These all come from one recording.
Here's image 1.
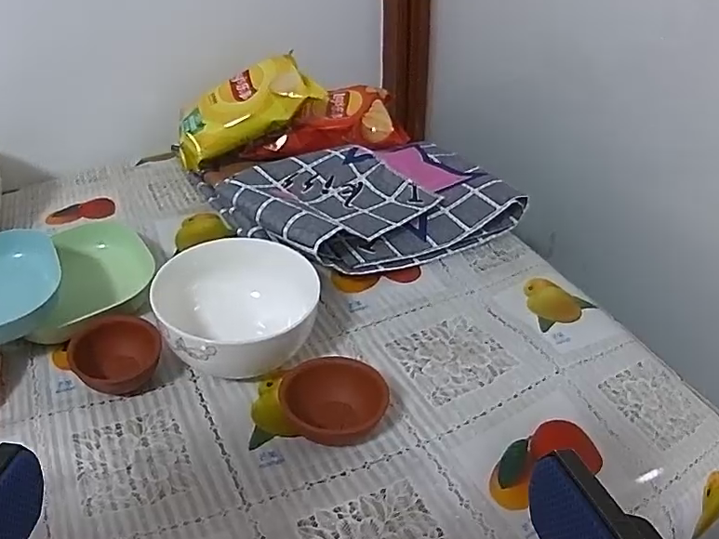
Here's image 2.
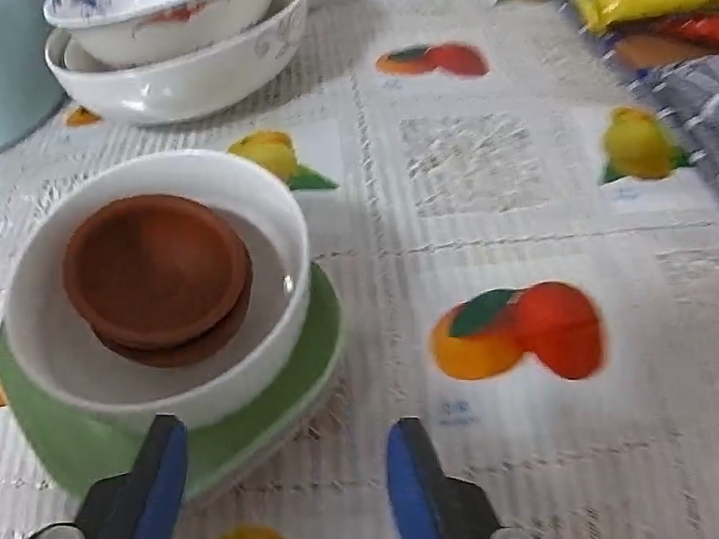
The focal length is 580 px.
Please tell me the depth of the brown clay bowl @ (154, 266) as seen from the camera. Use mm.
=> About 231 millimetres from the camera.
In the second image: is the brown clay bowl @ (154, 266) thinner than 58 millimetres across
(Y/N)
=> N
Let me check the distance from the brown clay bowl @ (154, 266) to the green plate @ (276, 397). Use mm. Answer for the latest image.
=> About 74 millimetres, straight-line.
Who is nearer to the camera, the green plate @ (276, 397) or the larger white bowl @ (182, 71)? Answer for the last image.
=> The green plate.
